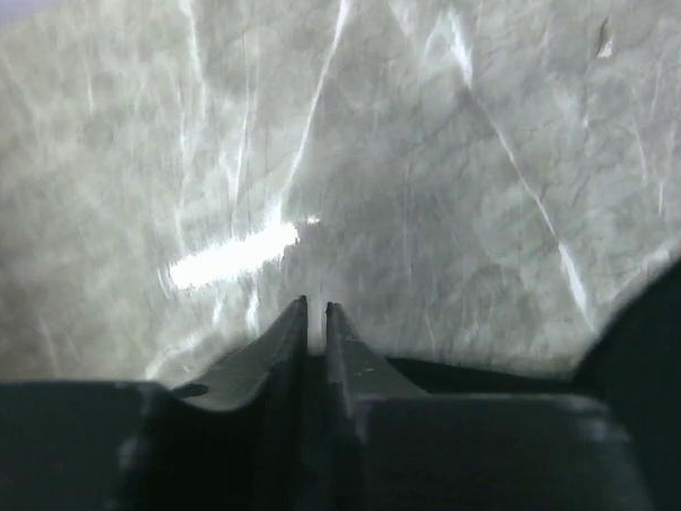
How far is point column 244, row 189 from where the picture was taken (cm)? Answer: 19.0 cm
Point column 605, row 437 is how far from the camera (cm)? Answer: 3.1 cm
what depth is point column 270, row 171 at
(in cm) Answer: 18.9 cm
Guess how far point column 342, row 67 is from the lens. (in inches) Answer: 7.3 in
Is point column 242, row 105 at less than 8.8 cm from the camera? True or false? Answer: false
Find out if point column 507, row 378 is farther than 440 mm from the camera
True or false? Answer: false
